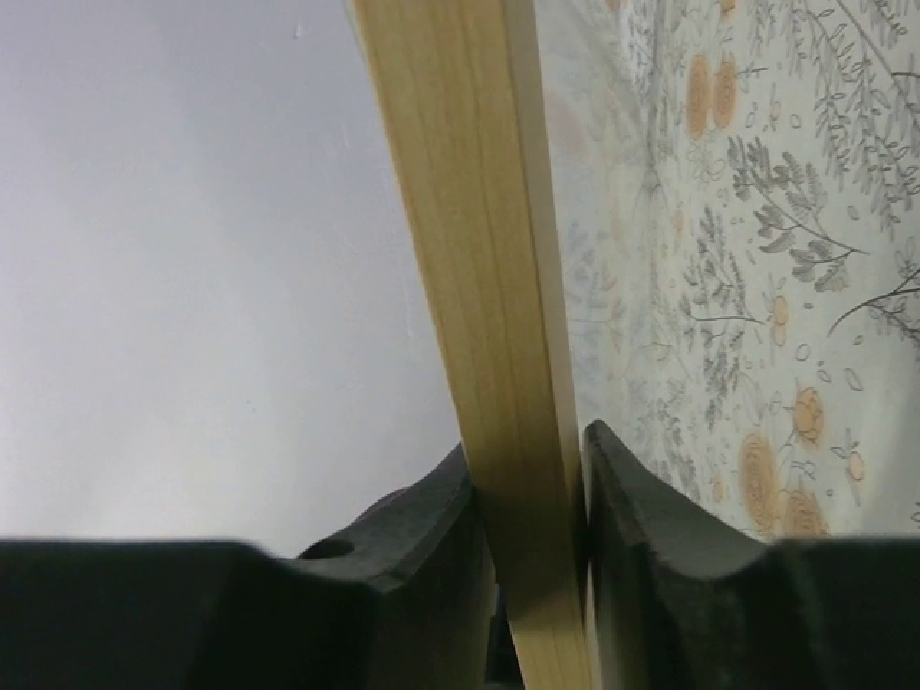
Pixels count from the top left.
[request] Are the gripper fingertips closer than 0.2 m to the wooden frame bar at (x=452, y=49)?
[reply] Yes
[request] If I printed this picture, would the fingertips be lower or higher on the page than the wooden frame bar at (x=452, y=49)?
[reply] Lower
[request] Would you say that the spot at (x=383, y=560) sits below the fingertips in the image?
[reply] Yes
